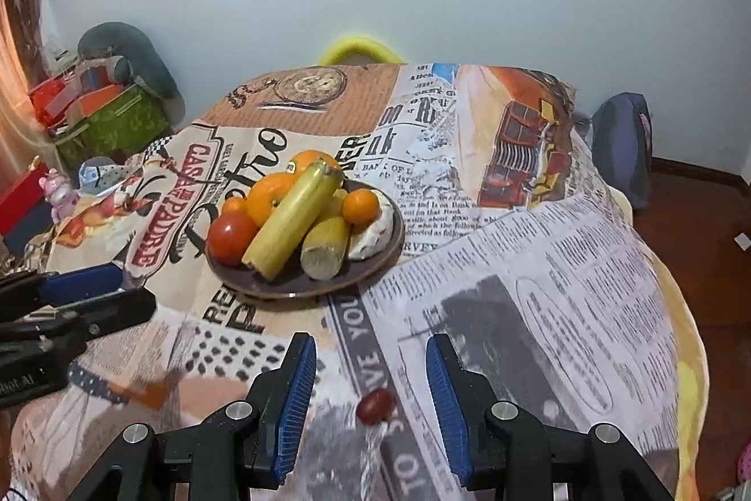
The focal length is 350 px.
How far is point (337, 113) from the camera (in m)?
0.54
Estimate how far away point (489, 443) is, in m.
0.07
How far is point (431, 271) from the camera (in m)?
0.30
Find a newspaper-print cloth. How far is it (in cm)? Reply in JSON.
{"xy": [549, 281], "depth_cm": 27.0}
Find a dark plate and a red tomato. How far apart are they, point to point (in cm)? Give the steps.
Dark plate: at (378, 258), depth: about 30.3 cm
Red tomato: at (230, 235), depth: about 29.2 cm
Difference in the image plane: about 13.1 cm
Depth difference = 30.3 - 29.2 = 1.1 cm
Total distance = sqrt(difference in the image plane^2 + depth difference^2) = sqrt(13.1^2 + 1.1^2) = 13.1 cm
